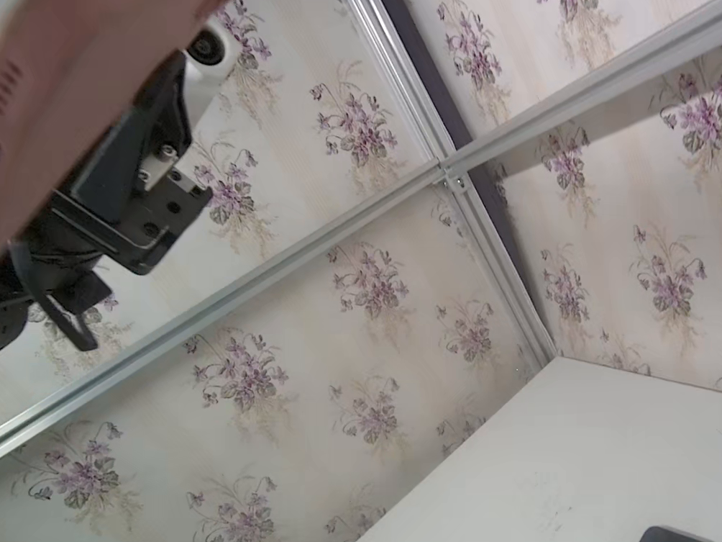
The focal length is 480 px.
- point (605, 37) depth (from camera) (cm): 52.3
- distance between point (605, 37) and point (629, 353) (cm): 42.0
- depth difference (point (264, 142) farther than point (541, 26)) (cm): 19.5
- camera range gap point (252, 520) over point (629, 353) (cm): 10.4
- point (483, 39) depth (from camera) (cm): 71.8
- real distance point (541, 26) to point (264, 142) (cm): 42.4
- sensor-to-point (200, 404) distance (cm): 77.1
